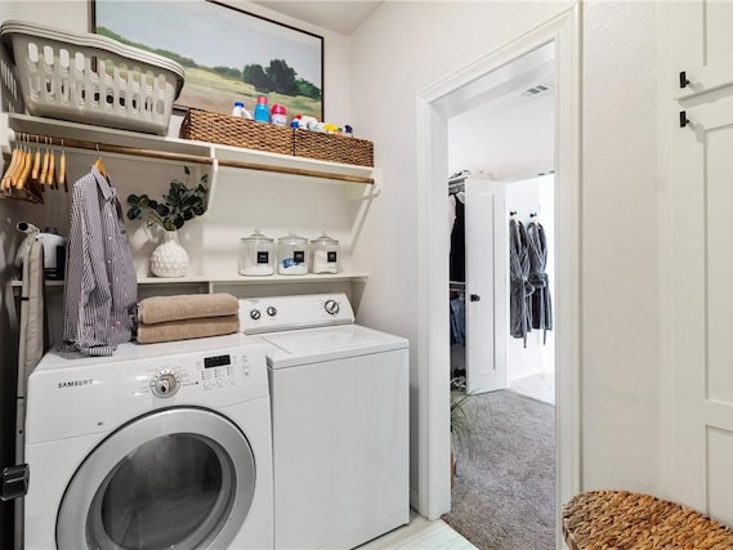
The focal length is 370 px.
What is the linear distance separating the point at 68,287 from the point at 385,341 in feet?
4.02

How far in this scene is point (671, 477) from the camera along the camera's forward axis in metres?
1.03

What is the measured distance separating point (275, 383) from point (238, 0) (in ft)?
6.72

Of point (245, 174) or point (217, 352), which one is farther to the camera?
point (245, 174)

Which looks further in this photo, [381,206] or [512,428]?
[512,428]

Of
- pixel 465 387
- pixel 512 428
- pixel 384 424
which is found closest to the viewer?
pixel 384 424

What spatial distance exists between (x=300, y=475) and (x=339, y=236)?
4.57 ft

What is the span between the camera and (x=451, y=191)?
367 cm

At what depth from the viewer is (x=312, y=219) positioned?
7.52 ft

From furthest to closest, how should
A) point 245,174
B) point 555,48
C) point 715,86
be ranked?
point 245,174 > point 555,48 > point 715,86

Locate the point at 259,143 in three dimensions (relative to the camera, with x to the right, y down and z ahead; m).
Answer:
(-0.53, -0.65, 1.82)

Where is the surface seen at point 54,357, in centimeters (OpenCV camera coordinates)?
(-104, 27, 120)

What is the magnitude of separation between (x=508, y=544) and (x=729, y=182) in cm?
164

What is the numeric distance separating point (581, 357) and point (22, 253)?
6.45 ft

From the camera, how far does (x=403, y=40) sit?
1.94 m

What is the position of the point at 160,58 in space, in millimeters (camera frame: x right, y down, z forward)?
(-795, -833, 1406)

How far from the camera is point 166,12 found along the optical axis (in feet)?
5.98

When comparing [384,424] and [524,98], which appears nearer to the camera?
[384,424]

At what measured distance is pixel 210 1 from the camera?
76.6 inches

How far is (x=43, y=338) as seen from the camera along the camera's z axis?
1.31m

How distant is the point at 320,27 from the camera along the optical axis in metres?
2.29

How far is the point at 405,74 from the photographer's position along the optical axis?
76.0 inches

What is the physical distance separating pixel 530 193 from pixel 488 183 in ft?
2.32
